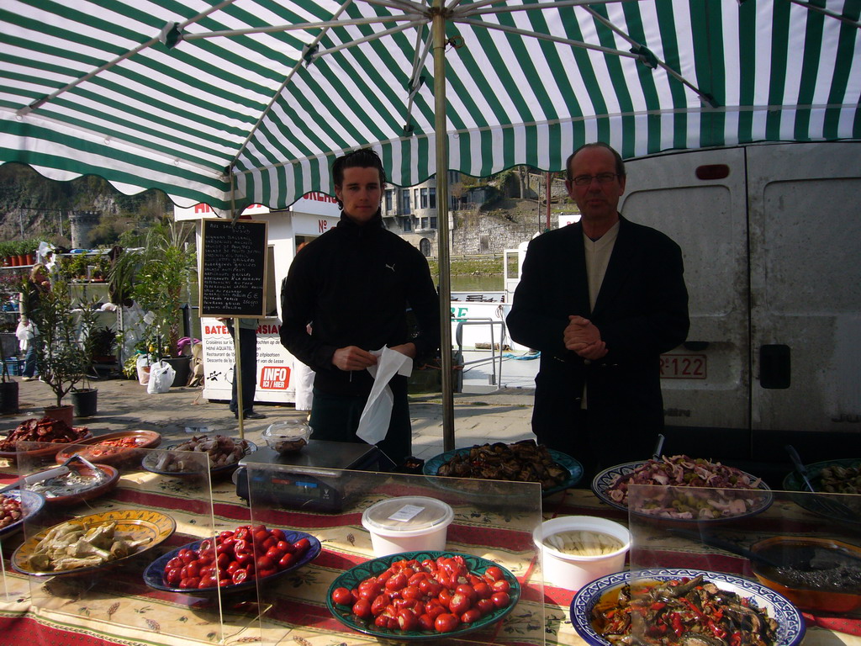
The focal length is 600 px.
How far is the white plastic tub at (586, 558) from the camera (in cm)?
132.5
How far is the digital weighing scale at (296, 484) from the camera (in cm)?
138.7
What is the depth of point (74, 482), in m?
1.649
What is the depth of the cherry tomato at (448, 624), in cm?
109.0
